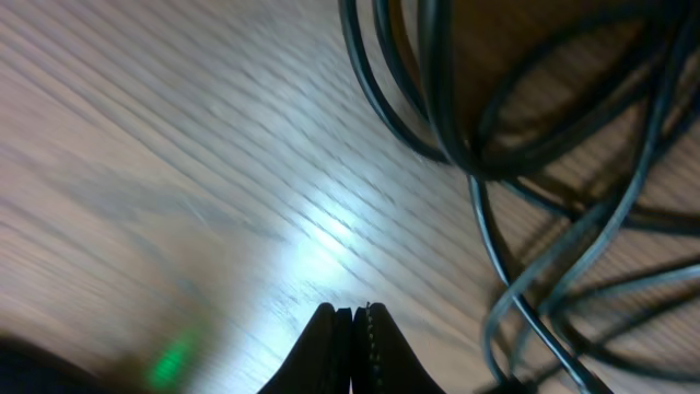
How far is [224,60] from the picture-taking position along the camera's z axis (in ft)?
0.389

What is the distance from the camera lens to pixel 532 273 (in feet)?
0.455

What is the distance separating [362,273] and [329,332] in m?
0.079

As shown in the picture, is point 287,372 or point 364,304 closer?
point 287,372

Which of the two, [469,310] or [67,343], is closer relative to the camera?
[469,310]

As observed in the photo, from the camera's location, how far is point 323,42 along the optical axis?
0.363 feet

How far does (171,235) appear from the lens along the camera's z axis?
163 millimetres

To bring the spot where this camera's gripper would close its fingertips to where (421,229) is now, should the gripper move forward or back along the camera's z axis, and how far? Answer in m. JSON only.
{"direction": "forward", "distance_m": 0.043}

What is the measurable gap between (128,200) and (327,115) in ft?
0.333

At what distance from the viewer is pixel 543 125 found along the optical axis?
0.368ft

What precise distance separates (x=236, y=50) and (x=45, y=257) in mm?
164

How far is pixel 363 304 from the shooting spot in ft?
0.538

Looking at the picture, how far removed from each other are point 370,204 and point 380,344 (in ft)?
0.235

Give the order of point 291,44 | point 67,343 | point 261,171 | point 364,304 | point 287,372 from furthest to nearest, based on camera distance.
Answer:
point 67,343, point 364,304, point 261,171, point 291,44, point 287,372

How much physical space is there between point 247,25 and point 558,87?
97 millimetres

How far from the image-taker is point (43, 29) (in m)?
0.123

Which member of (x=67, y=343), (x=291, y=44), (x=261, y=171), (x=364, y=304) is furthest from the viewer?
(x=67, y=343)

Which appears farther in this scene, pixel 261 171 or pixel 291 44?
pixel 261 171

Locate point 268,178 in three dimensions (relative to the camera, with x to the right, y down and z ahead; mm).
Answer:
(-33, -7, 139)

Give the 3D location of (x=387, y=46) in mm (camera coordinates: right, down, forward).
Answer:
(10, -45, 106)

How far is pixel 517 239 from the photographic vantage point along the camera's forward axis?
5.27 inches

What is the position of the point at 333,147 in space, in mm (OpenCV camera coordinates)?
(-7, -18, 128)

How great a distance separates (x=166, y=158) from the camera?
0.142 metres

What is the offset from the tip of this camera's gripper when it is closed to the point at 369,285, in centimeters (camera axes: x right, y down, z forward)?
(0.8, 0.5, 6.2)

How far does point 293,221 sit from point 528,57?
101mm

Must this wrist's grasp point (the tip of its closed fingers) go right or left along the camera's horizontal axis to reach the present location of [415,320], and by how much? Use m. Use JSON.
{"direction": "right", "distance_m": 0.030}

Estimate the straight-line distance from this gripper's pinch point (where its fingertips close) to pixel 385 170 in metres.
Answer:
0.056
